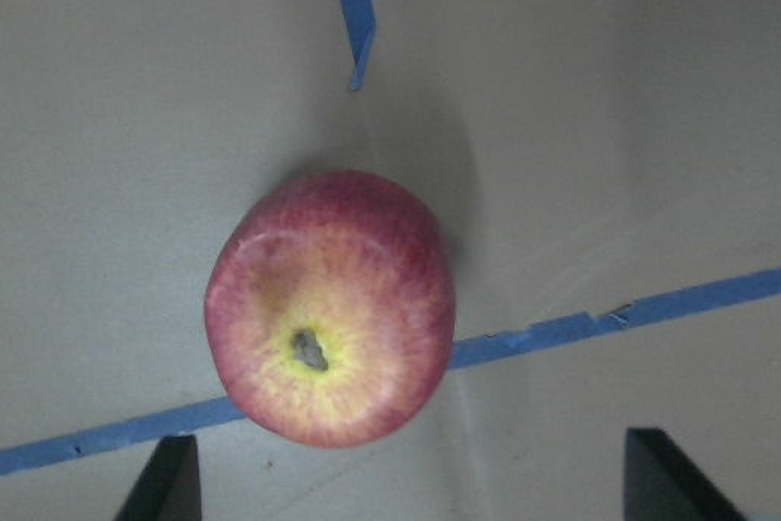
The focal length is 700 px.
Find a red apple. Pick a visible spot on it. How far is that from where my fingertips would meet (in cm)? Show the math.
Where the fingertips would meet: pixel (406, 447), depth: about 16.0 cm
Red apple: pixel (330, 297), depth: about 18.5 cm
Ahead = object depth - fingertip depth = 18.5 - 16.0 = 2.5 cm
Right of the fingertips: about -1.8 cm
Down from the fingertips: about -3.1 cm
Total distance = sqrt(ahead^2 + right^2 + down^2) = sqrt(2.5^2 + (-1.8)^2 + (-3.1)^2) = 4.4 cm
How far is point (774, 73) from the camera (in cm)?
23.1
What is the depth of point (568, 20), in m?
0.228
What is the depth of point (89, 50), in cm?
23.0
